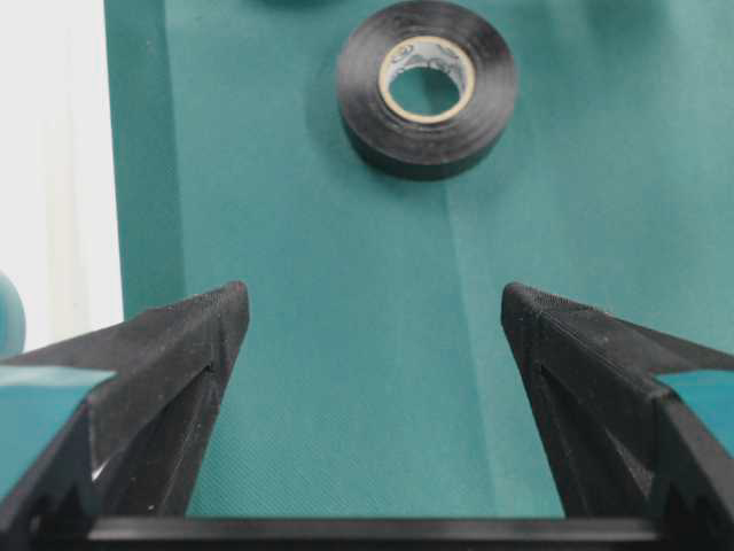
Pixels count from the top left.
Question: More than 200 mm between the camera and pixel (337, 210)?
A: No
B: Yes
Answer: B

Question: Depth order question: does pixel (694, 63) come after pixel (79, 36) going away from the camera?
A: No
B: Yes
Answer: B

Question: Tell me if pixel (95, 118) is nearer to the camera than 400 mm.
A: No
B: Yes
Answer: B

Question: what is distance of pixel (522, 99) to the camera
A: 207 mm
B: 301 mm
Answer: B

